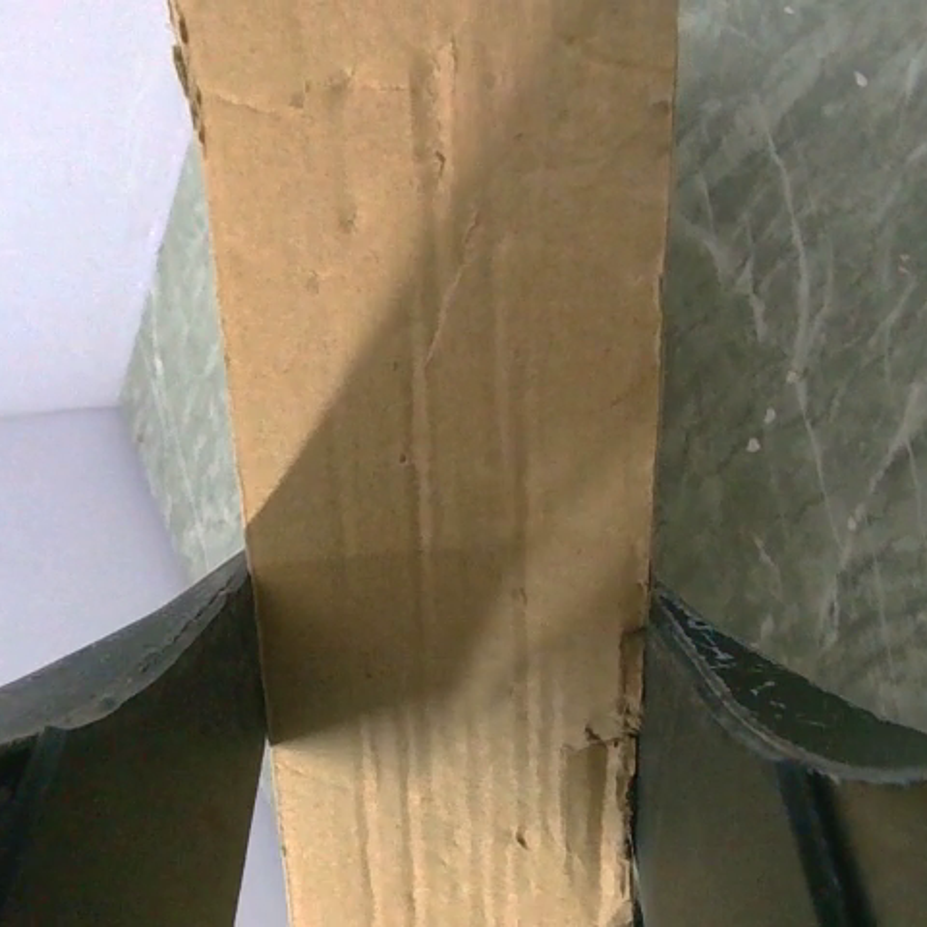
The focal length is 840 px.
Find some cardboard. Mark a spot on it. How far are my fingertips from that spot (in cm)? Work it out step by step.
Where the fingertips would meet: at (450, 567), depth ~ 14.9 cm
Cardboard: at (433, 134), depth ~ 9.8 cm
Ahead = object depth - fingertip depth = 9.8 - 14.9 = -5.1 cm
Right of the fingertips ~ 0.0 cm
Down from the fingertips ~ -5.7 cm
Straight-line distance = sqrt(ahead**2 + right**2 + down**2) = sqrt((-5.1)**2 + 0.0**2 + (-5.7)**2) = 7.6 cm
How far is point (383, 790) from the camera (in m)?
0.13
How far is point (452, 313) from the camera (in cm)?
10.4
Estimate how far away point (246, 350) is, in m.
0.11
